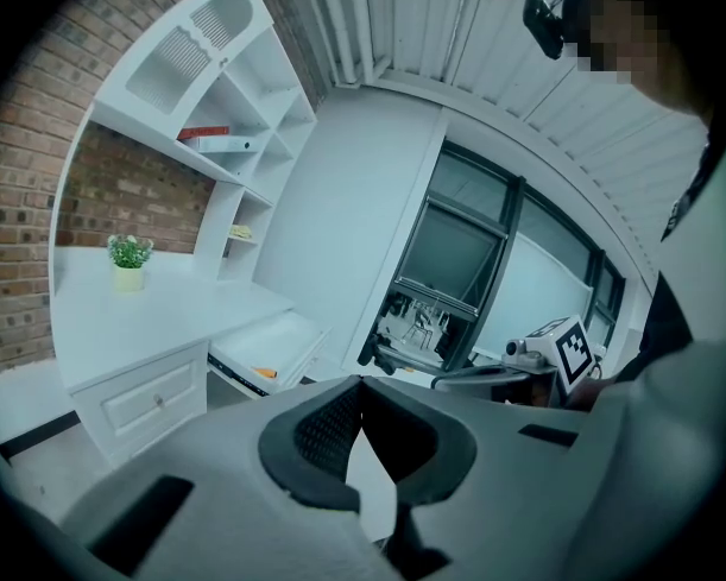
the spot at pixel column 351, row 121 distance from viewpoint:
1.14 meters
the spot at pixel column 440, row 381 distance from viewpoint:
0.17 meters
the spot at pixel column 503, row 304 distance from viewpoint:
1.49 meters
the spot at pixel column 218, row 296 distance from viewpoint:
0.65 meters
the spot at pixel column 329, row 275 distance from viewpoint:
1.26 meters
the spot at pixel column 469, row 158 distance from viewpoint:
1.45 meters
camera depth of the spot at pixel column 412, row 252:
1.60 meters
